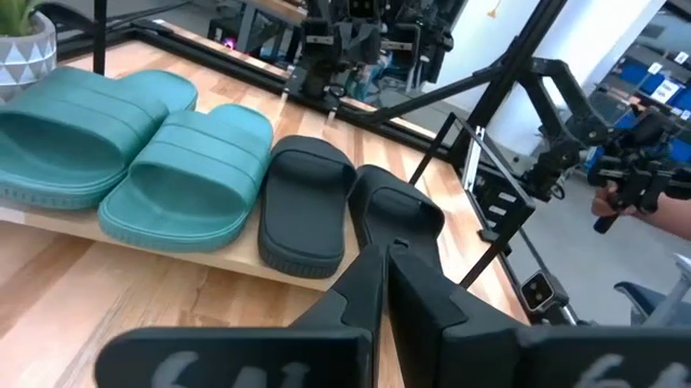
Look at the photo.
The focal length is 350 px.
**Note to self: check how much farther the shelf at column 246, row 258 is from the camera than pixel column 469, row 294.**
approximately 9.1in

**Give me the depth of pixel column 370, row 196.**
approximately 15.2in

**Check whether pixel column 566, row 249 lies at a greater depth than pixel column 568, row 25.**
no

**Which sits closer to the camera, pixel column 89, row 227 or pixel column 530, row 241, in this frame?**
pixel column 89, row 227

